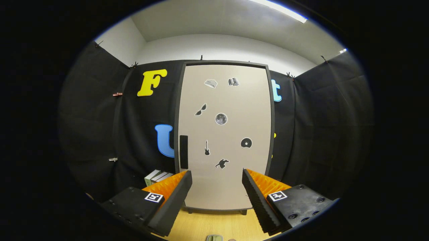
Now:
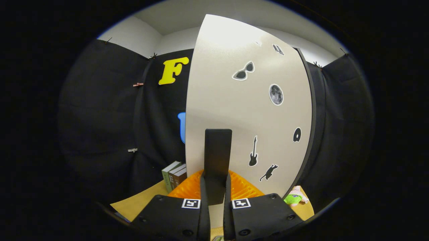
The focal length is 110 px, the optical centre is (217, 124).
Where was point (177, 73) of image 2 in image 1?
[155, 86]
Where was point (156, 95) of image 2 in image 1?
[134, 106]
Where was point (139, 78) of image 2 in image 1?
[118, 88]
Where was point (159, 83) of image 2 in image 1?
[138, 94]
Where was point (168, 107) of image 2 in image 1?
[145, 119]
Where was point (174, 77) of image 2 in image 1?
[152, 90]
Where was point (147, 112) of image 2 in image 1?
[126, 123]
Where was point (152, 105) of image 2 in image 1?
[131, 116]
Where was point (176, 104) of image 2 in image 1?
[154, 116]
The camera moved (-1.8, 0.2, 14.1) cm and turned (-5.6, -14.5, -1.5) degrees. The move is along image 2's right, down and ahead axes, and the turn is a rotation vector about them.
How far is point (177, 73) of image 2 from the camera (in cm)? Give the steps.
Match in image 1: (155, 86)
Lens distortion: too large to triangulate
Depth by eye ≈ 83.2 cm
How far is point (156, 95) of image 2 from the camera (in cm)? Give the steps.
Match in image 1: (134, 106)
Lens distortion: too large to triangulate
Depth by eye ≈ 91.1 cm
